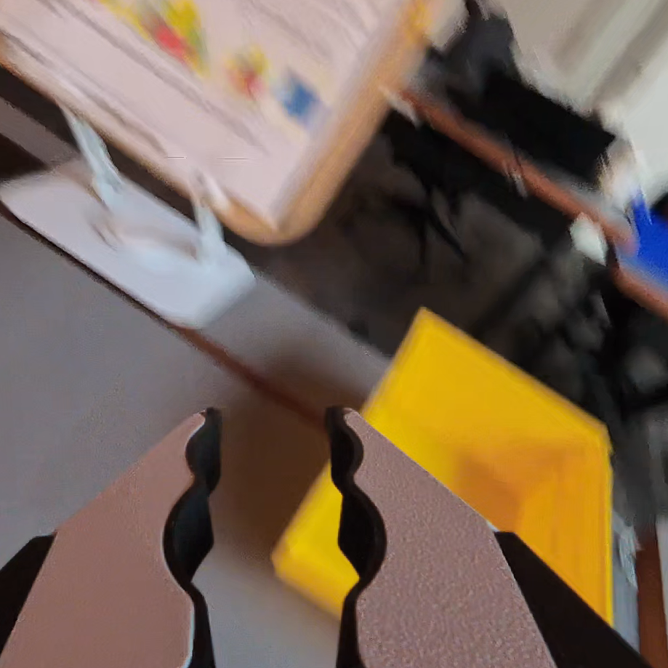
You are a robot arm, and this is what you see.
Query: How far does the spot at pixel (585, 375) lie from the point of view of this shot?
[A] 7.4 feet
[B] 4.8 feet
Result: [A]
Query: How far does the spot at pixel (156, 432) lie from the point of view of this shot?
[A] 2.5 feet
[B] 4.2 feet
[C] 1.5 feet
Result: [C]
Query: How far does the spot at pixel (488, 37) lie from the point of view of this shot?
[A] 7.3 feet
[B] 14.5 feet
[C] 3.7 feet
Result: [A]
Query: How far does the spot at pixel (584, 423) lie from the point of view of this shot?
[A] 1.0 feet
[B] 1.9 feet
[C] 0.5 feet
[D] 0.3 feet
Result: [B]
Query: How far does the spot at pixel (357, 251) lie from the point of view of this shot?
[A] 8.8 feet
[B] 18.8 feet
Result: [A]
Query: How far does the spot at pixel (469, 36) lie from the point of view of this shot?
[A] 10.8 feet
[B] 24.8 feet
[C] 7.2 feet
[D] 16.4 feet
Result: [C]
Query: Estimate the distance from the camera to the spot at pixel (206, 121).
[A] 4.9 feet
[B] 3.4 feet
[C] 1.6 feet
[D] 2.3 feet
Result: [C]
